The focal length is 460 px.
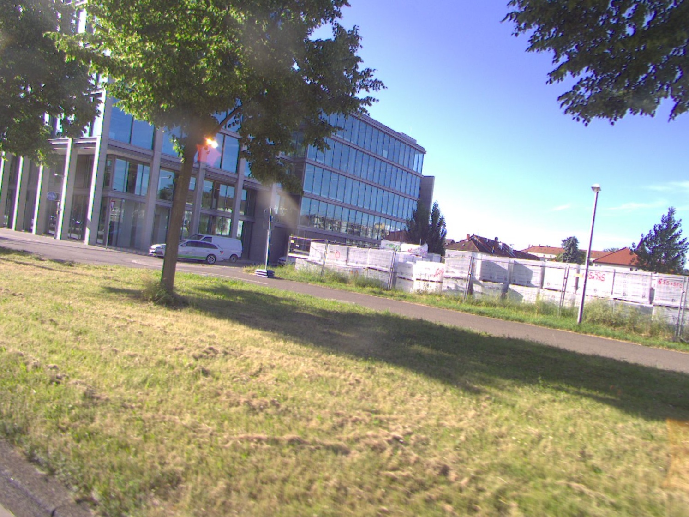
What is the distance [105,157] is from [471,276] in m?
28.6

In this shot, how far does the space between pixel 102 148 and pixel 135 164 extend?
17.4 ft

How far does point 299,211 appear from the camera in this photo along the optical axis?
161 feet

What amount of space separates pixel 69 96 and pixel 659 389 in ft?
55.7

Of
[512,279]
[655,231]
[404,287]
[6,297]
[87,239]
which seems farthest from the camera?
[87,239]

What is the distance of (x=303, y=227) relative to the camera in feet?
162

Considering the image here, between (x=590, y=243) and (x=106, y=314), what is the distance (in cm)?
1296

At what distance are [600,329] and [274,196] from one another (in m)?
36.7

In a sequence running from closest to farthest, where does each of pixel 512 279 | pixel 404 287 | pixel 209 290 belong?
pixel 209 290 < pixel 512 279 < pixel 404 287

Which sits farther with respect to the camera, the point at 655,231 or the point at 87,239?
the point at 87,239

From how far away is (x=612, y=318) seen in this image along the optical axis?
13877 millimetres

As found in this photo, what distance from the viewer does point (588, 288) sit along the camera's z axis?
16.1 meters

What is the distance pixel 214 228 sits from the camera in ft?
149

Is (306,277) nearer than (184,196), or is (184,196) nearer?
(184,196)

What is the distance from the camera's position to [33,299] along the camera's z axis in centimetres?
791

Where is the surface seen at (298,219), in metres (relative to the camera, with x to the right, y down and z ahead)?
(-4.77, -3.94, 49.19)

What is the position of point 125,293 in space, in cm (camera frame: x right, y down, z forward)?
(-476, 73, 1047)

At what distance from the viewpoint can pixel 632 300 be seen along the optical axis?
15.1m

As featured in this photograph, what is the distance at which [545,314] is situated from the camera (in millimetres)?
15411

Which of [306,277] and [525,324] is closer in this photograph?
[525,324]

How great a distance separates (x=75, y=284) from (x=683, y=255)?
30418mm

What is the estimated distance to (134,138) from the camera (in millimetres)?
36094

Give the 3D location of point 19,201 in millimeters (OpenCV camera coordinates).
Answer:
(-26981, -4531, 40808)
